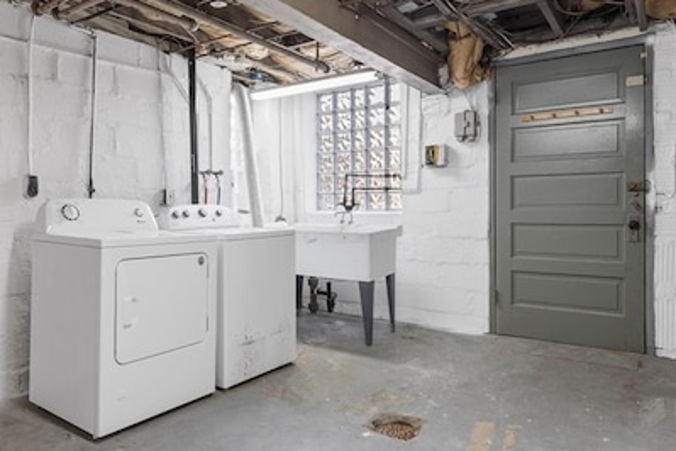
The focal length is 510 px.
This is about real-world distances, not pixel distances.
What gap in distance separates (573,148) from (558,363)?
156cm

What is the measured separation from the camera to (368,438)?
240cm

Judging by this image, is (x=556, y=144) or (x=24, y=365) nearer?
(x=24, y=365)

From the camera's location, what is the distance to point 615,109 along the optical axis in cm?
387

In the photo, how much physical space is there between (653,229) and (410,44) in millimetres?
2088

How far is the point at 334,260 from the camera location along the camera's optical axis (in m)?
4.03

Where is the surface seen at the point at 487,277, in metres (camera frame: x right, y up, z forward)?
(1.17, -0.41, 4.32)

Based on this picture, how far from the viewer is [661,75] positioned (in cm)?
373

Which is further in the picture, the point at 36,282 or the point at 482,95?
the point at 482,95

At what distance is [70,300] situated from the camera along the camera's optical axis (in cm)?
233

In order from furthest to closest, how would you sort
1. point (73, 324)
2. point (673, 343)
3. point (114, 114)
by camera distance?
point (673, 343)
point (114, 114)
point (73, 324)

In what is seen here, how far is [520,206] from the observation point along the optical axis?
4.20 m

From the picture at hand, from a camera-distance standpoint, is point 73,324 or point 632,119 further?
point 632,119

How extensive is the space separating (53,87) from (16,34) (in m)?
0.34

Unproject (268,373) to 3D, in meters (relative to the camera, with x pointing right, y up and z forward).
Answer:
(-0.45, -0.93, 3.21)

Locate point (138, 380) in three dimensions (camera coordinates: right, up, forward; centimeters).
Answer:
(-96, -74, 236)

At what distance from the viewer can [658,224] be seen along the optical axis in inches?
149

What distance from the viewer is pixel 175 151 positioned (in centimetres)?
364

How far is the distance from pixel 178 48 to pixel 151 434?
2.61 meters

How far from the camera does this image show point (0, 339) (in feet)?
8.48

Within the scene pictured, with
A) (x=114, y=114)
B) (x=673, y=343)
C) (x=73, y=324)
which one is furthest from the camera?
(x=673, y=343)

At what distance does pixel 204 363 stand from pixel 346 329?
5.83ft

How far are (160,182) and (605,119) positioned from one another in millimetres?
3215
